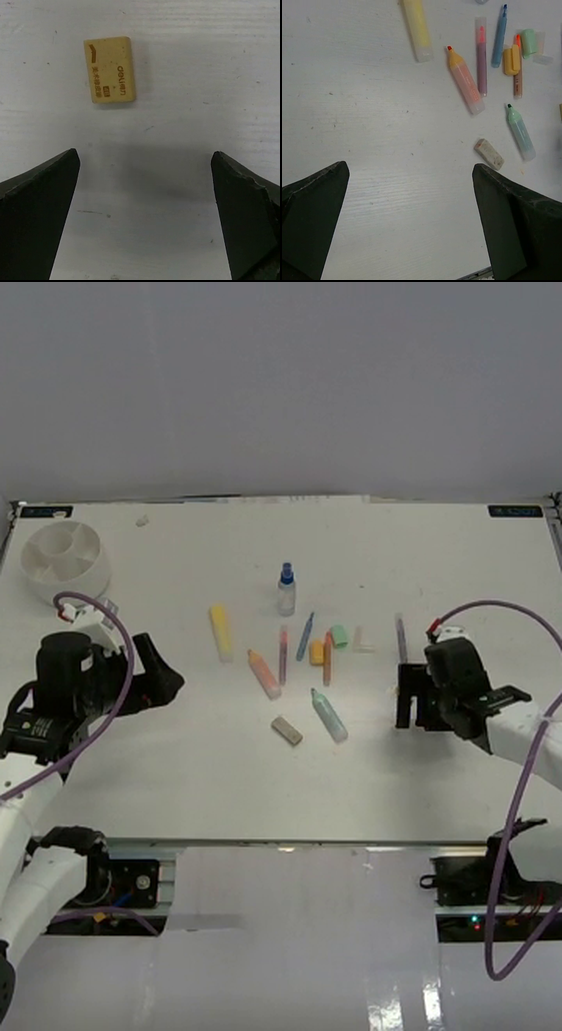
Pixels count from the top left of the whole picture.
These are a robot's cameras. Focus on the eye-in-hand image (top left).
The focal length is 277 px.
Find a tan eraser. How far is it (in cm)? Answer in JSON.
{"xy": [110, 70], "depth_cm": 13.8}
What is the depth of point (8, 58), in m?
0.153
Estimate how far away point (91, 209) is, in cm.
17.4
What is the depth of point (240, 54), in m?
0.143
